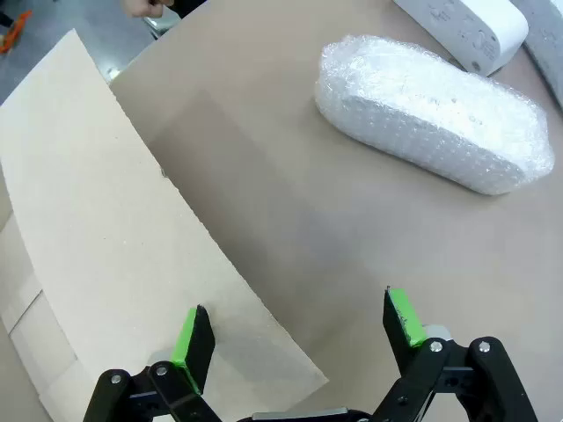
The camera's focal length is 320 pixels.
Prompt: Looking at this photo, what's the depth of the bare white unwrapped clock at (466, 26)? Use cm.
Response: ~19.3 cm.

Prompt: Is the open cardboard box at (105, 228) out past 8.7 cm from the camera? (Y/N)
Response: Y.

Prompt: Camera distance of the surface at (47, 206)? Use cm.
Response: ~16.9 cm.

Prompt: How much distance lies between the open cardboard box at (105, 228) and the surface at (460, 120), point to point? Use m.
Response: ~0.211 m.

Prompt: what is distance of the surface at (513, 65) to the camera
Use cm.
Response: ~22.7 cm.

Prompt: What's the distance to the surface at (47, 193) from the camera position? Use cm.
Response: ~17.0 cm.

